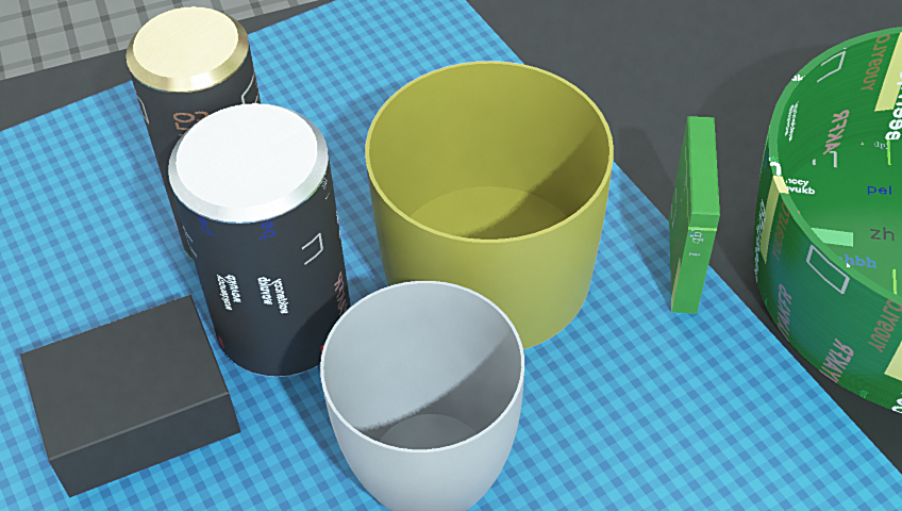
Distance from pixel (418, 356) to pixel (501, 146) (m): 0.134
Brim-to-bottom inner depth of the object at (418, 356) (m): 0.083
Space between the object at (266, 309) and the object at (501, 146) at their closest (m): 0.017
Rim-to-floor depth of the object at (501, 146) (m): 0.084
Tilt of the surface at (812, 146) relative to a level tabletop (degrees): 83
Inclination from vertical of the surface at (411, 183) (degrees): 4
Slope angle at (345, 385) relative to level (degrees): 84
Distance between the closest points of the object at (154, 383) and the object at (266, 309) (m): 0.005
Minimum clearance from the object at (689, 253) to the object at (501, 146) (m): 0.036
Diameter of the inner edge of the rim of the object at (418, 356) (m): 0.078
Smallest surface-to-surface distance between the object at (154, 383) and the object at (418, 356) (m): 0.052
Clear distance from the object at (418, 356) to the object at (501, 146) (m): 0.020
